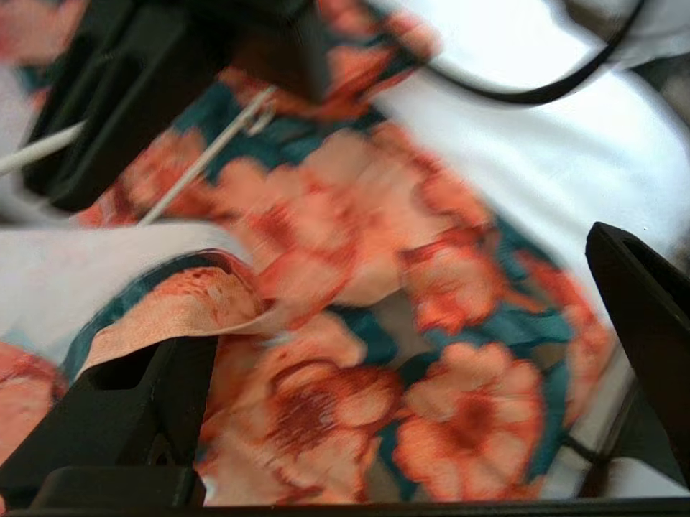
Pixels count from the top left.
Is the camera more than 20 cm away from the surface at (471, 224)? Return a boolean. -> true
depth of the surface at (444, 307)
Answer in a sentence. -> In this image, the depth of the surface at (444, 307) is roughly 30.4 cm.
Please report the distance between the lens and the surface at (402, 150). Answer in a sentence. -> Relative to the camera, the surface at (402, 150) sits at a depth of 32.2 cm.
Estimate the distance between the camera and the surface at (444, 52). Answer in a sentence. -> The range from the camera to the surface at (444, 52) is 36.3 cm.
